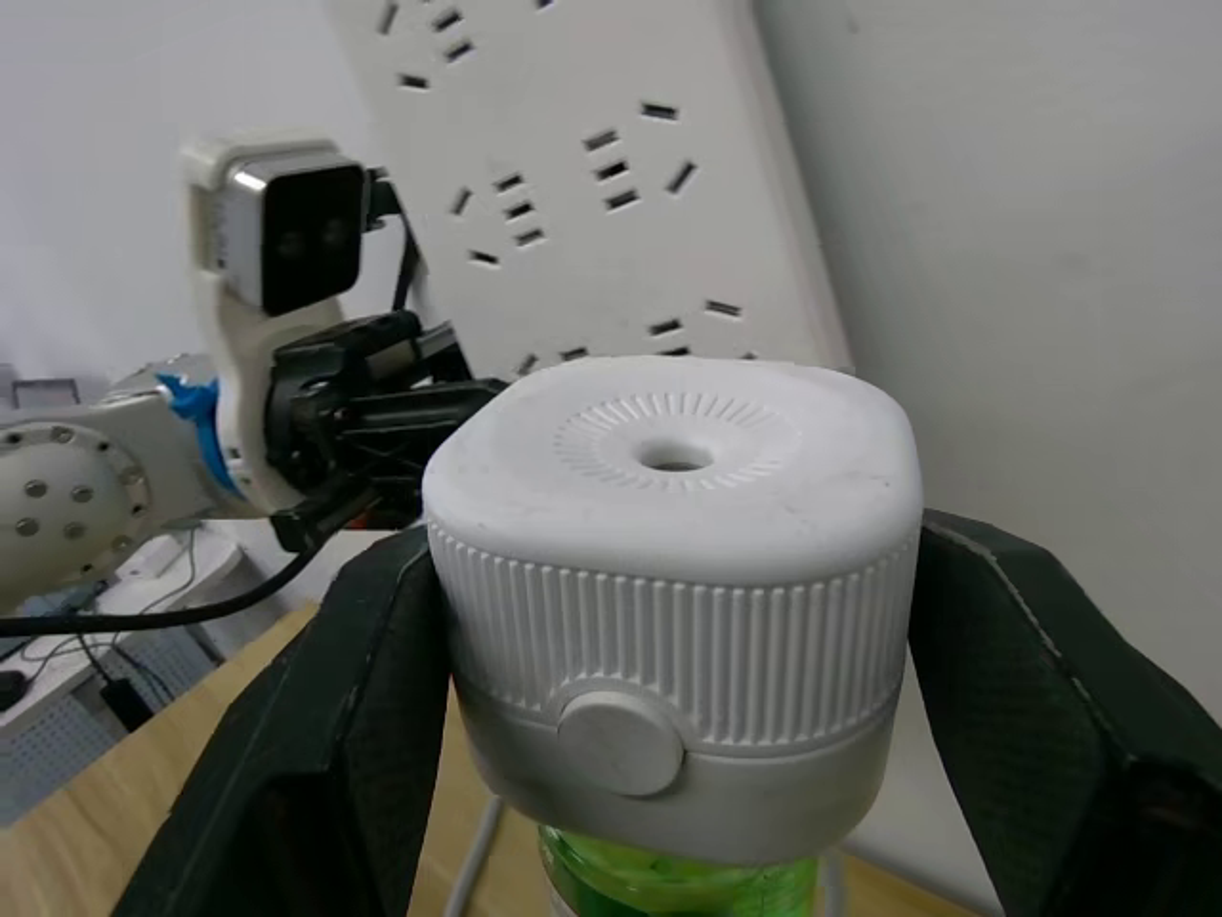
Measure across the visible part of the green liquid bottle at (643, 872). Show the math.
True size ≈ 3.6 cm
Edges: (547, 872), (816, 872)
Apparent size = 816 - 547 = 269 px
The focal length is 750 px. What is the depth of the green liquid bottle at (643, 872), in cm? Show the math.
Depth = focal length × true size / apparent size = 750 × 3.6 / 269 = 10.0 cm
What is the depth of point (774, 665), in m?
0.071
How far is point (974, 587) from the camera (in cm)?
7.9
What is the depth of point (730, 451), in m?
0.089
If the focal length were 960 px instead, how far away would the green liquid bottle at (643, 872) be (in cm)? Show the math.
Depth = focal length × true size / apparent size = 960 × 3.6 / 269 = 12.8 cm
